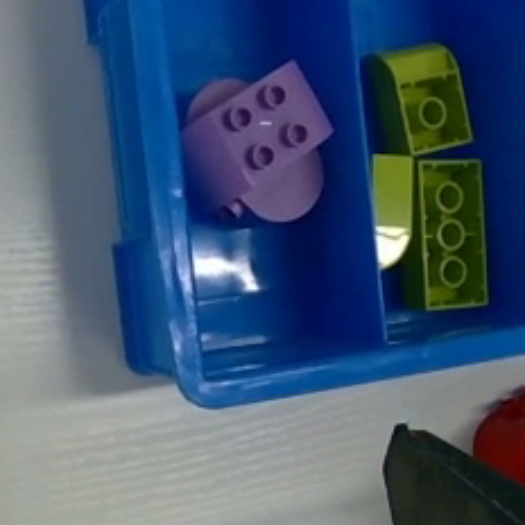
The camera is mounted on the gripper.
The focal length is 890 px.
> Order the purple brick and the green lego at (415, 80) by distance to the camera: which is closest?
Weighing the purple brick against the green lego at (415, 80) for camera distance, the nearer is the purple brick.
> Not the length, the width: how wide is the green lego at (415, 80), in cm?
In reality, the green lego at (415, 80) is 3.8 centimeters wide.
> How far apart, point to point, are the green lego at (415, 80) and the purple brick at (254, 141), in cm?
Measured in 3D, the distance from the green lego at (415, 80) to the purple brick at (254, 141) is 9.6 centimeters.
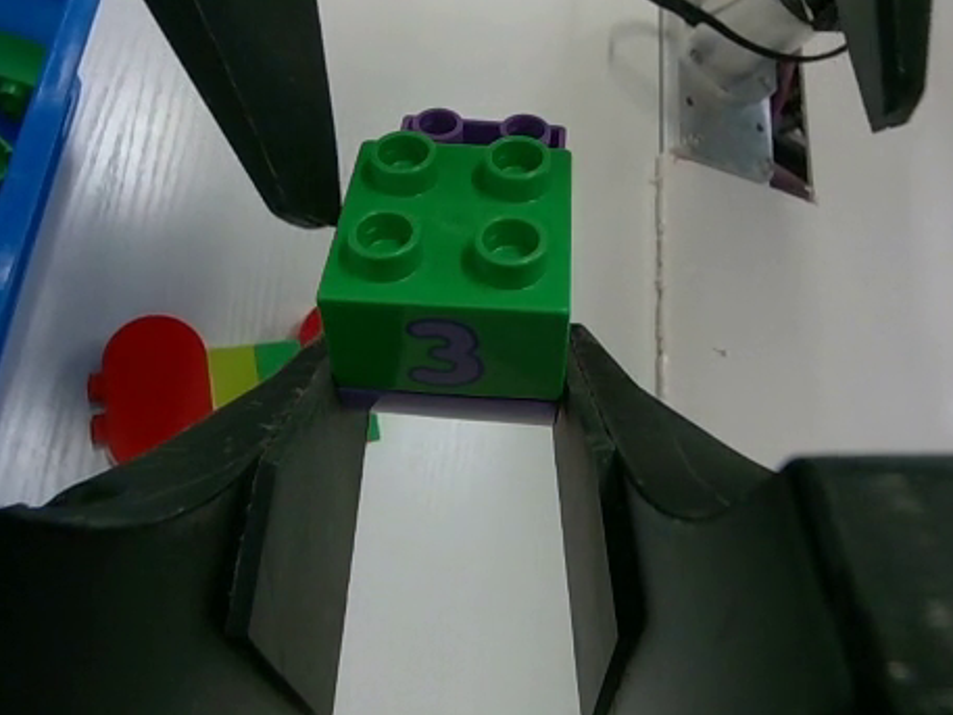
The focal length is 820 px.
> Not the length, the width: how wide is the green brick at (443, 297), in cm?
In reality, the green brick at (443, 297) is 3.1 centimeters wide.
